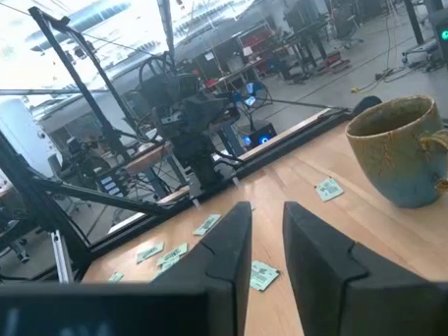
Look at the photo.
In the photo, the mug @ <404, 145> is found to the right of the gripper.
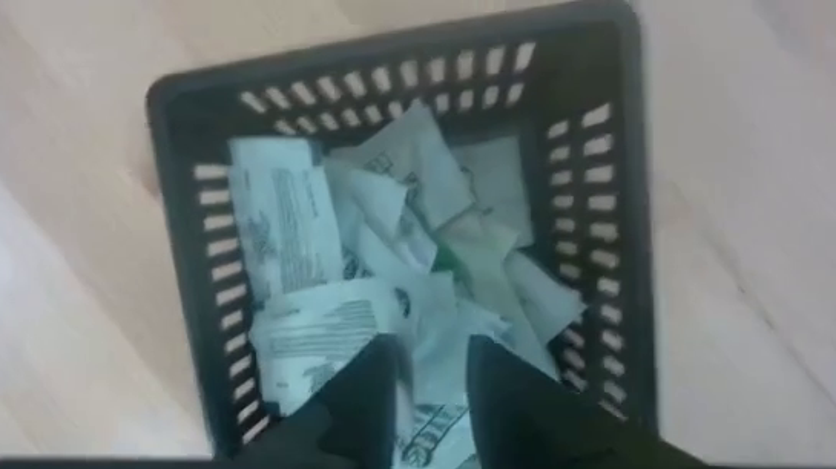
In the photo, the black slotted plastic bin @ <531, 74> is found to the right of the gripper.
